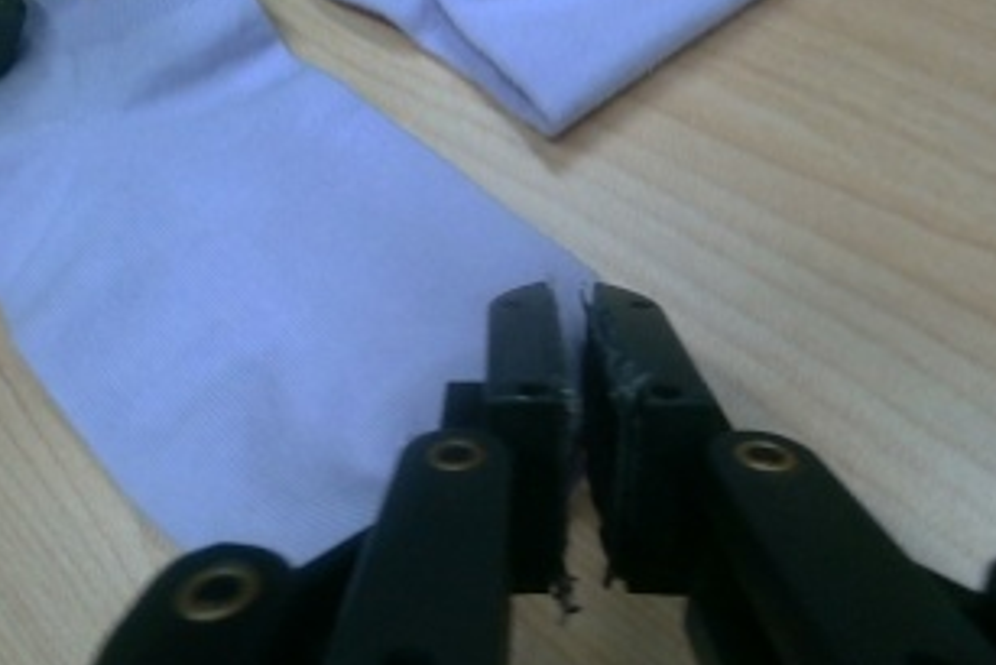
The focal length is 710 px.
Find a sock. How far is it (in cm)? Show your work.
Pixel: (215, 251)
Edges: (58, 401), (352, 95)
Size in the image = √((352 − 58)² + (401 − 95)²) = 424 px
True size ≈ 8.3 cm
Depth = focal length × true size ÷ size in the image = 710 × 8.3 ÷ 424 = 13.9 cm
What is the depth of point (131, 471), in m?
0.125
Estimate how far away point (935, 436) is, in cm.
11.6
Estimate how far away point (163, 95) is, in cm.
15.2
